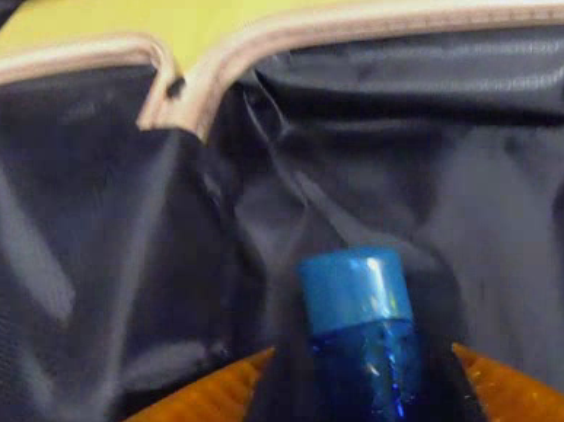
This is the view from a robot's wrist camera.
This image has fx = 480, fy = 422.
How far is point (462, 409) from where the picture was taken in cm?
=> 10.5 cm
Compared with point (19, 67), is point (174, 169) farther from the camera?
=> no
What's the depth of point (248, 66) in this frame in cm?
=> 20.8 cm
